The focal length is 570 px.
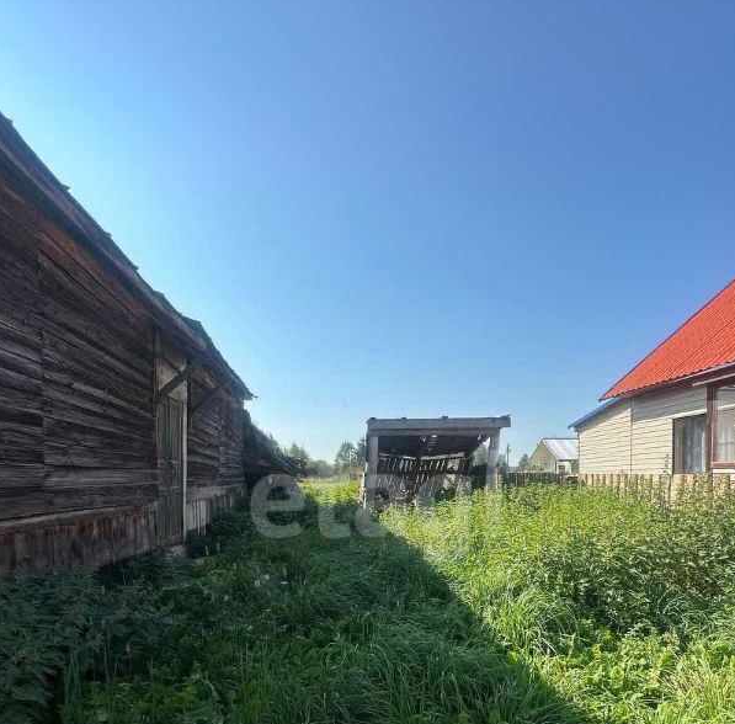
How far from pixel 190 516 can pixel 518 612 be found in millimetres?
6358

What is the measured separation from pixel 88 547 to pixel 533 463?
159 ft

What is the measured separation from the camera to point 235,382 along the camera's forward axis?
12.7 m

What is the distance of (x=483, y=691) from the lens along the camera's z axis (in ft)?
12.5

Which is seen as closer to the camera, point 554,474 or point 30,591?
point 30,591

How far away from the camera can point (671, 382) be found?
11.2 metres

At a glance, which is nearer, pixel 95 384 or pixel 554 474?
pixel 95 384

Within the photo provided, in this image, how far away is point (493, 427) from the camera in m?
11.6

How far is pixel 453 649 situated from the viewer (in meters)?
4.14

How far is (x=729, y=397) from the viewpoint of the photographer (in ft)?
35.1

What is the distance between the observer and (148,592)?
17.5ft

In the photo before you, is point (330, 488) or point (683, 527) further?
point (330, 488)

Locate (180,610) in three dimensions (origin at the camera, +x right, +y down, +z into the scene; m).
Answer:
(-1.69, 2.25, 5.26)

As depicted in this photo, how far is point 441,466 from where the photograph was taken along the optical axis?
1778 centimetres

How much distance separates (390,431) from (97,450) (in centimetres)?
702

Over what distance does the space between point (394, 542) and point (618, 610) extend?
392cm

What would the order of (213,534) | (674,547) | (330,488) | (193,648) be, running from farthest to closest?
(330,488), (213,534), (674,547), (193,648)

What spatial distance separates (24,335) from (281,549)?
5.53m

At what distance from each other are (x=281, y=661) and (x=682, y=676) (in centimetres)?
278

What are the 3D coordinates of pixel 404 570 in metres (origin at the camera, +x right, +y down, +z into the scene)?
(0.44, 2.44, 6.72)

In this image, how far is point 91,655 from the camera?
3853mm

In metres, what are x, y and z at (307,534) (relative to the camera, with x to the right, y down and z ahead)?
(-1.14, 3.29, 10.96)

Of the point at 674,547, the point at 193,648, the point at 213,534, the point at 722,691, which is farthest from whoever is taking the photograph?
the point at 213,534
